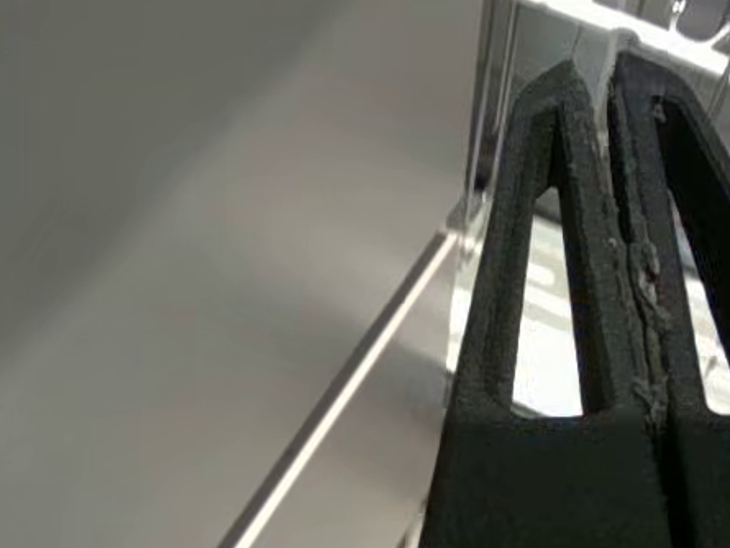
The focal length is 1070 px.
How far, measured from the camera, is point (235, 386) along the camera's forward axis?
38.5 cm

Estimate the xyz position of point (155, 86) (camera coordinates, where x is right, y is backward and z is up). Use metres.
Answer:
(-0.047, -0.251, 0.044)

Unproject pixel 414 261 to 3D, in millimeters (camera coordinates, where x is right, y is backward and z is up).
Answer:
(25, -510, 6)

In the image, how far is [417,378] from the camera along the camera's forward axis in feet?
2.051

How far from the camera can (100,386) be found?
11.92 inches

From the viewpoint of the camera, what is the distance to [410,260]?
50.2 centimetres

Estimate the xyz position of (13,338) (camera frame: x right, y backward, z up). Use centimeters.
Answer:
(-7.8, -25.6, -1.4)

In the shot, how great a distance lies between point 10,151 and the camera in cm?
22.0

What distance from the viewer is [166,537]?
396 millimetres

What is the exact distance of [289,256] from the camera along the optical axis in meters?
0.373

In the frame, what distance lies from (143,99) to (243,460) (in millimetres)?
212

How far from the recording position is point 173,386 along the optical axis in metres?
0.342

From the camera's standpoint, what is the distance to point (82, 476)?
1.048 ft
